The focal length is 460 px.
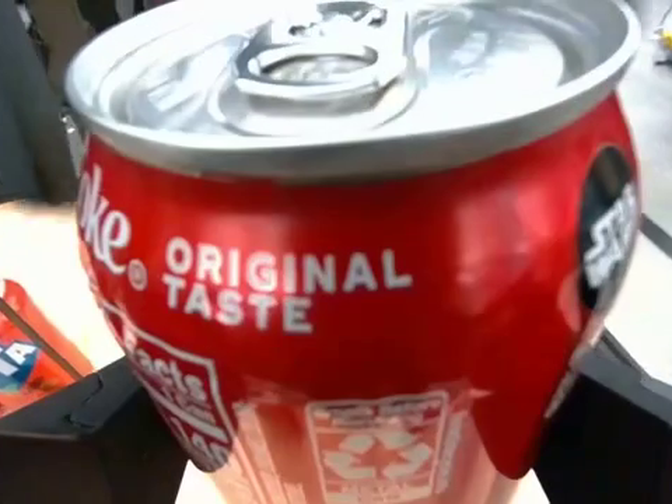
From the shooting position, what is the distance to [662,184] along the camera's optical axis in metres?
1.743

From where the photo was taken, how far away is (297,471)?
6.5cm

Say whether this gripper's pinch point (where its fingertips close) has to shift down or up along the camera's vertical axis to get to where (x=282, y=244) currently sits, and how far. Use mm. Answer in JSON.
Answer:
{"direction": "up", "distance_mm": 20}

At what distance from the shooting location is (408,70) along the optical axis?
6.3 cm

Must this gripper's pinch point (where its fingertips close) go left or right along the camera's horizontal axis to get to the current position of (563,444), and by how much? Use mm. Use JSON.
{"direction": "right", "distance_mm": 35}

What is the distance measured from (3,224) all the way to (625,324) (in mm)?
1510

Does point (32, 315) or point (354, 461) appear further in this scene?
point (32, 315)

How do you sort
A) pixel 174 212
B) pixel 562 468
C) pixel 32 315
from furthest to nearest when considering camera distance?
pixel 32 315
pixel 562 468
pixel 174 212

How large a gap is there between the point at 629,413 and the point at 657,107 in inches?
99.77

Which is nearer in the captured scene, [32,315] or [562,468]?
[562,468]

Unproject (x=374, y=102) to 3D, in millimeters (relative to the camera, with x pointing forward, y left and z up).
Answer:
(59, -5, 19)

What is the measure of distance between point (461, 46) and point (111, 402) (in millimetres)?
73

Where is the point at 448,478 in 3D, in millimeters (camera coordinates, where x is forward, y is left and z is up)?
(69, -17, -34)

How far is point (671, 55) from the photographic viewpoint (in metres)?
2.348

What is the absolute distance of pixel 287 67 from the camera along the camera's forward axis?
0.065 m

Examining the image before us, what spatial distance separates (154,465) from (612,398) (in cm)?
7.4

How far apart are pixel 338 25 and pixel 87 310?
17.18 inches

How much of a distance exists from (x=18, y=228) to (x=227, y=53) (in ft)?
1.865

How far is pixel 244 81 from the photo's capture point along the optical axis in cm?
6.2

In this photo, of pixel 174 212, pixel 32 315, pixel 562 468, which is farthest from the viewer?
pixel 32 315

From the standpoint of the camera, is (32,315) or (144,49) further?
(32,315)

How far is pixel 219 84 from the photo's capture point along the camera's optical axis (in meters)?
0.064

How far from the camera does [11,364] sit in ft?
0.953

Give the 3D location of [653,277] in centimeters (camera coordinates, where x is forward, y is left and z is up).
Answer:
(146.1, -98.8, -8.1)

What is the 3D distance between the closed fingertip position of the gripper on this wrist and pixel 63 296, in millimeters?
432

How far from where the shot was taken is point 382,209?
0.049 meters

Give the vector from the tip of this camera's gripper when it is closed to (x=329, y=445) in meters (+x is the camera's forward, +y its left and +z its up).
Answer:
(-0.049, 0.006, -0.007)
